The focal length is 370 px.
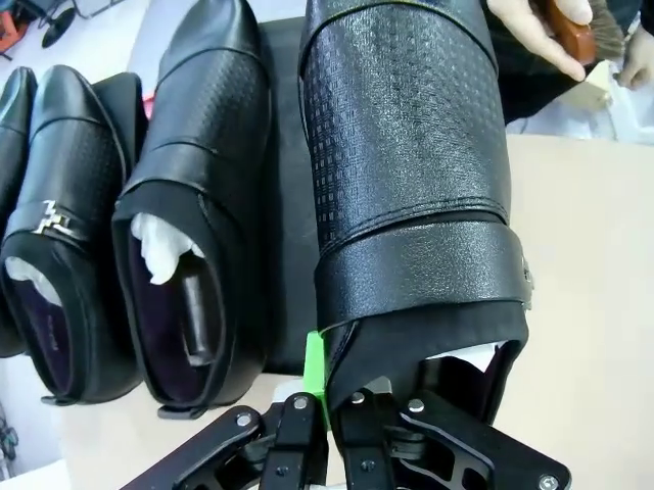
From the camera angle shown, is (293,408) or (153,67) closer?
(293,408)

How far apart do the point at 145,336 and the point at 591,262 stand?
361 millimetres

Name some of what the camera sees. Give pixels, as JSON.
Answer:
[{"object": "shiny black shoe", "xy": [409, 164]}]

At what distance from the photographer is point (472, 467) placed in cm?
7.7

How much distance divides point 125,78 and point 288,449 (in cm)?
29.7

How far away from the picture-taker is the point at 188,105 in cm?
18.0

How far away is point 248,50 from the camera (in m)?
0.201

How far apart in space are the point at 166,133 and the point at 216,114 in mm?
28

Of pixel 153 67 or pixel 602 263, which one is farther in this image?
pixel 153 67

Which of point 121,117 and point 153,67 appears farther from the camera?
point 153,67

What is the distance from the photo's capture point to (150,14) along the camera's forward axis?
162.5 centimetres

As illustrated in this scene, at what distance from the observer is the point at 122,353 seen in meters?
0.218

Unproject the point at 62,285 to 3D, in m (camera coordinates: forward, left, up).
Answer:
(0.187, 0.163, -0.021)

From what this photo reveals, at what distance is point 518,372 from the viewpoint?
284 millimetres

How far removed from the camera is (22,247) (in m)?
0.174

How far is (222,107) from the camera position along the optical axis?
18.4 centimetres

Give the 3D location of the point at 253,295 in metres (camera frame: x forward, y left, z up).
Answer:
(0.200, 0.040, -0.024)

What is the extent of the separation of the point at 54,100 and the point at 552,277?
1.474 ft
